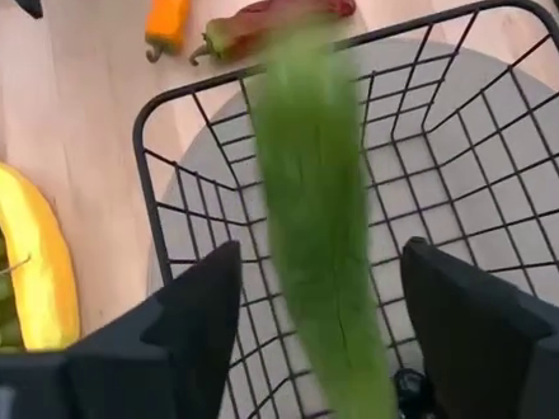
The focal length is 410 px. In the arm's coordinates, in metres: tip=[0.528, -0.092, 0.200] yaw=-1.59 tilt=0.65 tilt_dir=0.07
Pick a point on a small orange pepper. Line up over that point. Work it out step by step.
Small orange pepper: pixel (172, 8)
Where the gripper would land: (322, 292)
Gap right in the picture ≈ -0.113 m
Gap up in the picture ≈ 0.217 m
Picture right, in the arm's axes = (cos(yaw), sin(yaw)) = (cos(-1.59), sin(-1.59)) = (-0.019, -1.000)
Picture up, in the arm's axes = (-sin(yaw), cos(yaw)) = (1.000, -0.019)
Move = gap right * picture right + gap up * picture up = -0.113 * (-0.019, -1.000) + 0.217 * (1.000, -0.019) = (0.219, 0.109) m
Goal = tip + move = (0.528, -0.092) + (0.219, 0.109) = (0.747, 0.017) m
Distance to move = sqrt(0.219^2 + 0.109^2) = 0.245 m
Already lined up (within 0.02 m)? 0.245 >= 0.02, so no
